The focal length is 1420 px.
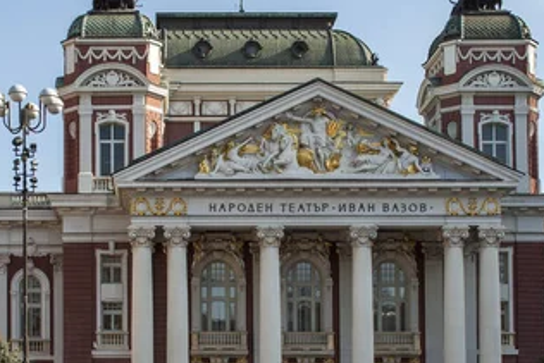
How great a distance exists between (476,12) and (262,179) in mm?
16574

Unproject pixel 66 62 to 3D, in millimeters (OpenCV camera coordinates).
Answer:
(-9282, -5356, 64115)

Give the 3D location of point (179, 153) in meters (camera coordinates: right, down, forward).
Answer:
(-3.54, -1.06, 54.52)

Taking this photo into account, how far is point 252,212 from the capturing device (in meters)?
55.0

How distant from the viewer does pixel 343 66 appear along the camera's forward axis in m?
67.4

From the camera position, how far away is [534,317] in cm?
5981

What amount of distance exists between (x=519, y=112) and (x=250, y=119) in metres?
15.2

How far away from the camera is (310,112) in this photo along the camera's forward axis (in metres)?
55.7

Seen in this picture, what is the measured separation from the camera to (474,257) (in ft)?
193

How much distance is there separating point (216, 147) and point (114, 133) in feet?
30.3

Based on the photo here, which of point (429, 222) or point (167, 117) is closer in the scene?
point (429, 222)

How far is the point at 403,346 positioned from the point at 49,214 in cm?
1654

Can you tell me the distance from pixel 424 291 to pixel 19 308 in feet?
58.3

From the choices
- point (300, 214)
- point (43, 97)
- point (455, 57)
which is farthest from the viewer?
point (455, 57)

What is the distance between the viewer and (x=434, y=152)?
5540cm

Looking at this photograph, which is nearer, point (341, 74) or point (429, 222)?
point (429, 222)

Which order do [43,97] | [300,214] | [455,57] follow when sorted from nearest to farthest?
1. [43,97]
2. [300,214]
3. [455,57]

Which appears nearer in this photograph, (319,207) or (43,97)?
(43,97)

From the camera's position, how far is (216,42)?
6821 centimetres

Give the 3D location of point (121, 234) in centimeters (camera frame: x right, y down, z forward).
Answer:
(-633, 224, 5948)

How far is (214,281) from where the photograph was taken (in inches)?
2342

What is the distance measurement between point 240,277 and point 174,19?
16.0m

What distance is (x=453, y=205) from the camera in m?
55.3
